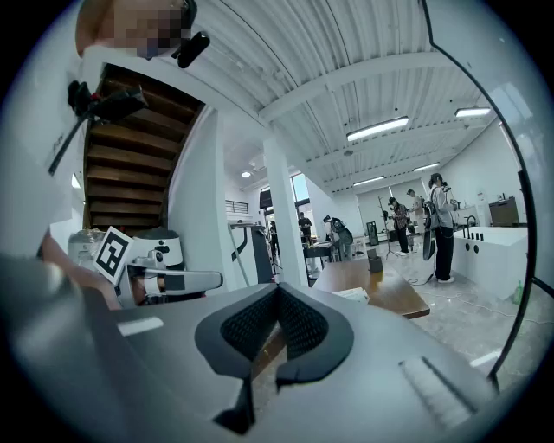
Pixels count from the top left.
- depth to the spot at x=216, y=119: 4ft.
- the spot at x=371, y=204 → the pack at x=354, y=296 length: 19ft.
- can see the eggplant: No.
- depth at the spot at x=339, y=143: 8ft.
